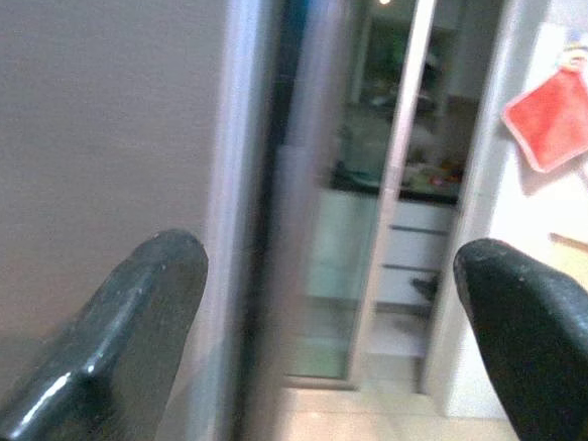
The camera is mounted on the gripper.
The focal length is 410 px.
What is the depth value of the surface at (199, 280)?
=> About 3.8 in
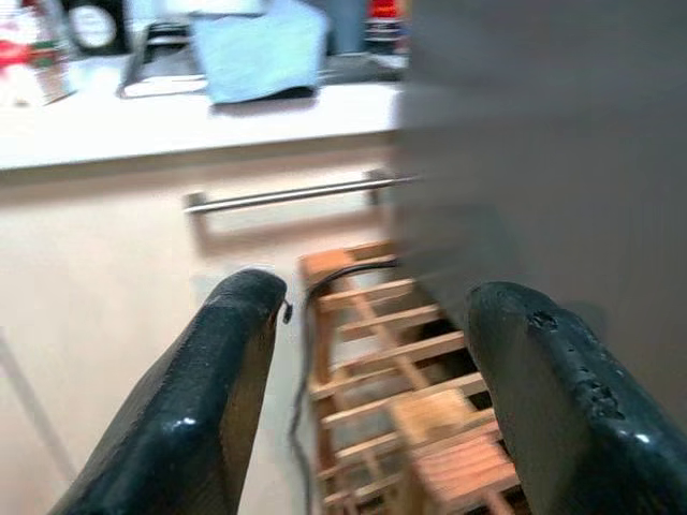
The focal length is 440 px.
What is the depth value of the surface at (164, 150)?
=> About 14.2 in
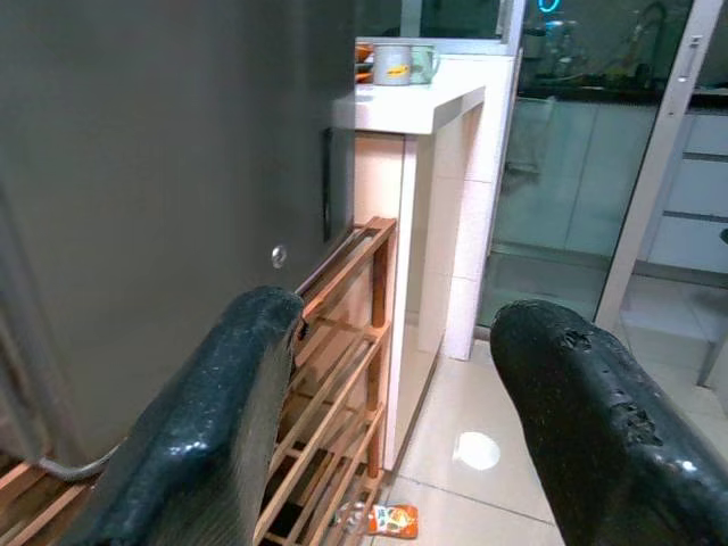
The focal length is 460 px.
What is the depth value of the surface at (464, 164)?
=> About 40.9 in
